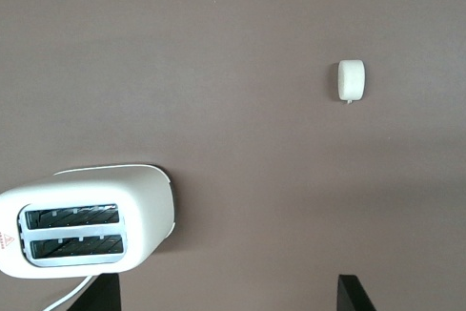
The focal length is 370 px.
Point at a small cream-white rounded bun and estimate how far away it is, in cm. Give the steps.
Location: (351, 71)
Endpoints: (351, 60), (351, 100)
Size in pixels = 100 - 60 = 40 px
Physical size ≈ 6.1 cm
Distance = focal length · physical size / size in pixels = 370 · 6.1 / 40 = 56.4 cm
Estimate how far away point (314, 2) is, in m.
0.596
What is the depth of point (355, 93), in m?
0.575
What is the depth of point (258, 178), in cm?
62.9
